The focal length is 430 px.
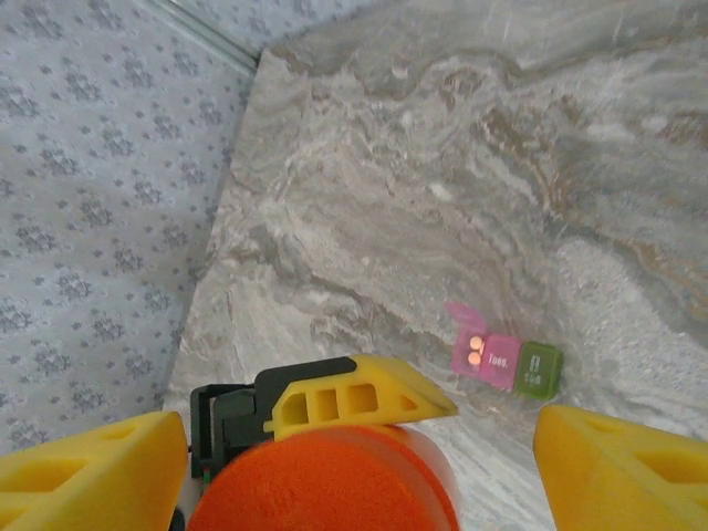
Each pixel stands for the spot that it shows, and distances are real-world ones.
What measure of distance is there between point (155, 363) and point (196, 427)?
0.670m

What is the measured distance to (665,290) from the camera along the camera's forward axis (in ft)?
0.996

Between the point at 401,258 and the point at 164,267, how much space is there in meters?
0.482

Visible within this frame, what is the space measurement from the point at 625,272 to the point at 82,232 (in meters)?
0.708

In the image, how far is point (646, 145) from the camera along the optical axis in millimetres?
332

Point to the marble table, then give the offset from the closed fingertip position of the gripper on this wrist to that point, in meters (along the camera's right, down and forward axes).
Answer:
[443, 166], offset (0.091, -0.140, 0.360)

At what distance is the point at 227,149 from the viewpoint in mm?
813

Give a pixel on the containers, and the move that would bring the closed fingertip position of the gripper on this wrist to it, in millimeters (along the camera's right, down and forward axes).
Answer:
[509, 362], offset (121, 41, 248)

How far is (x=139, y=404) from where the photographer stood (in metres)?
0.751

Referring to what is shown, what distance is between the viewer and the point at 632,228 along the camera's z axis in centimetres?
32.6

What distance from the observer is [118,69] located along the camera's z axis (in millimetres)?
665

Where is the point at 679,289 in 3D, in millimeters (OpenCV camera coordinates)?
(226, 16, 298)

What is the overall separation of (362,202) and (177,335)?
1.553 feet

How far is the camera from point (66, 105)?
0.622m

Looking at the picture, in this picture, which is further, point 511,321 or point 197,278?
point 197,278

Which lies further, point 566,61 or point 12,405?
point 12,405

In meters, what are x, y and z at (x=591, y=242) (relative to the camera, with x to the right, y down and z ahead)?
(0.188, -0.019, 0.342)

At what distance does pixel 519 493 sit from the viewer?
336 millimetres

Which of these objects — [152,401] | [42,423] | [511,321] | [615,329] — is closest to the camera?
[615,329]
